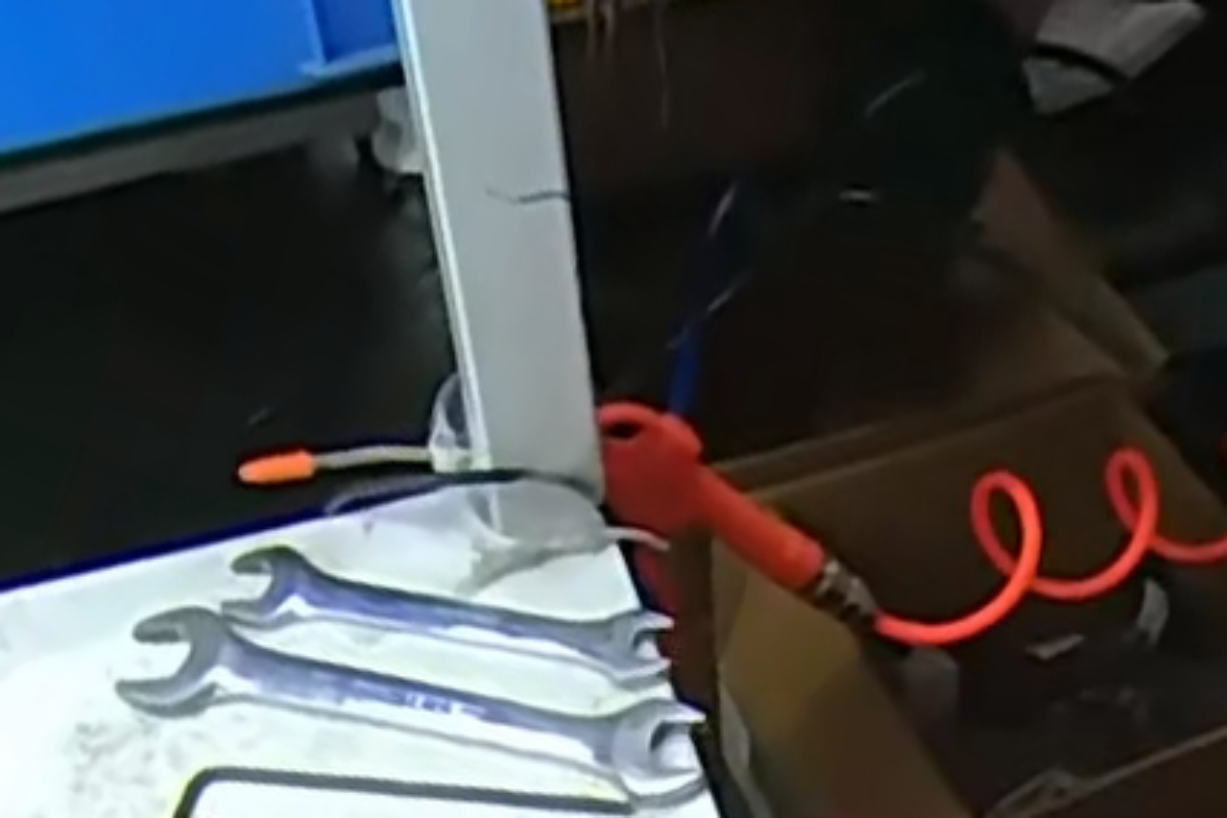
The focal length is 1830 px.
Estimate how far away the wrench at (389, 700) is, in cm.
60.1
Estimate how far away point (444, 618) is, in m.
0.628
